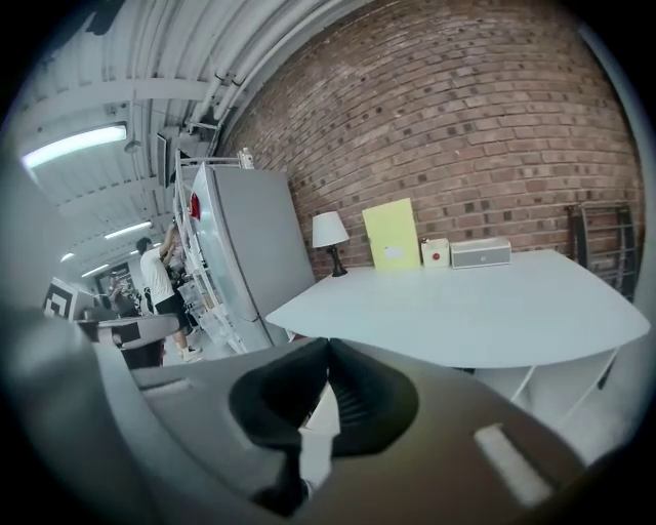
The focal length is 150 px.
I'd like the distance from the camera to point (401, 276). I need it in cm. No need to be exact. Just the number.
65

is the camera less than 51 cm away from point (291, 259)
no

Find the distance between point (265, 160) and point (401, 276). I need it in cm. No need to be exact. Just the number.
136

